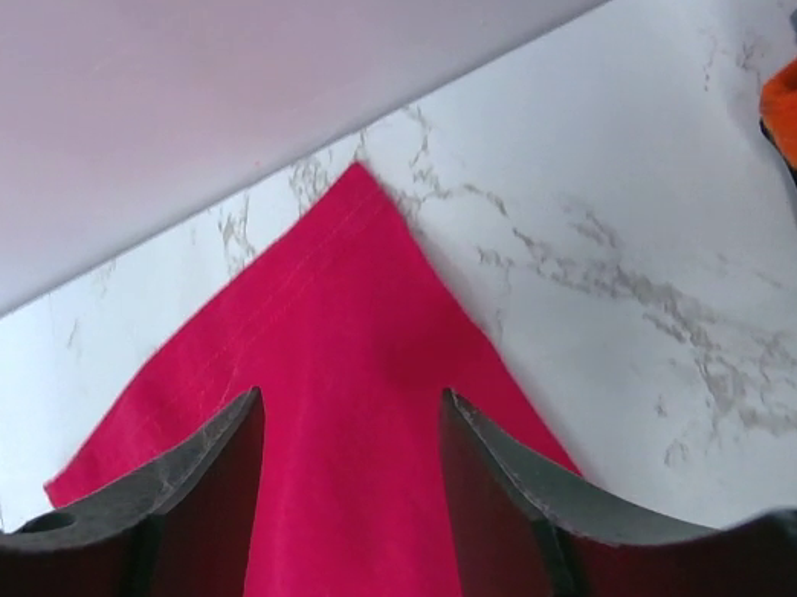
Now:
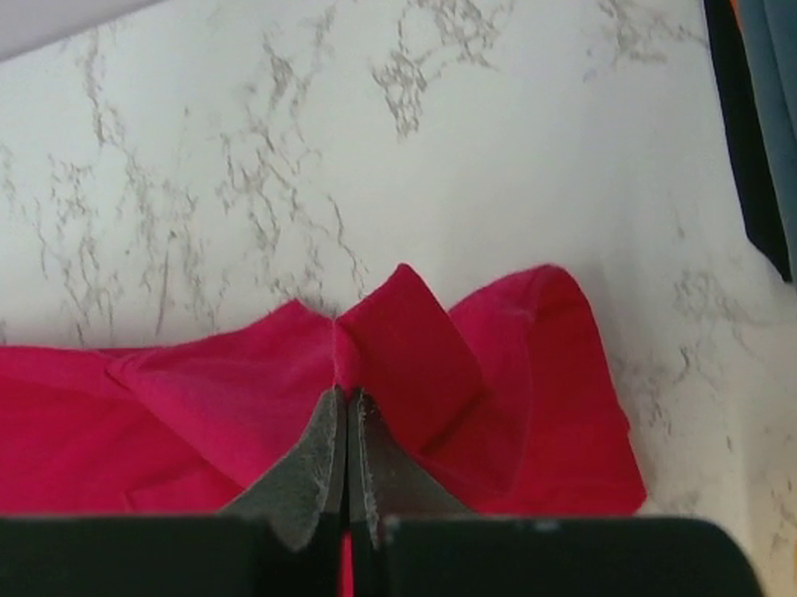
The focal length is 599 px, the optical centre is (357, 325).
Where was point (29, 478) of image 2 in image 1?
out of view
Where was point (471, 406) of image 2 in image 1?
moved
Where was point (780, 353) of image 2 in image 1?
out of view
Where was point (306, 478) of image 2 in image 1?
on the gripper
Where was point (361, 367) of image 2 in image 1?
moved
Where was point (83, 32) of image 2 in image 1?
out of view
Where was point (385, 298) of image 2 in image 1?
moved
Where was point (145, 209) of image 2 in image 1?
out of view
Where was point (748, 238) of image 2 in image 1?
out of view
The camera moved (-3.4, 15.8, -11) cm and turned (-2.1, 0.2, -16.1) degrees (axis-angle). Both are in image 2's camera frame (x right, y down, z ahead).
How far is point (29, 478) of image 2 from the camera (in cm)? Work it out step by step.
Match in image 1: out of view, so can't triangulate
Depth by eye ≈ 36.8 cm
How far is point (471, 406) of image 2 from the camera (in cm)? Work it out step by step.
Match in image 1: it moved, so can't triangulate
Depth by eye ≈ 19.1 cm
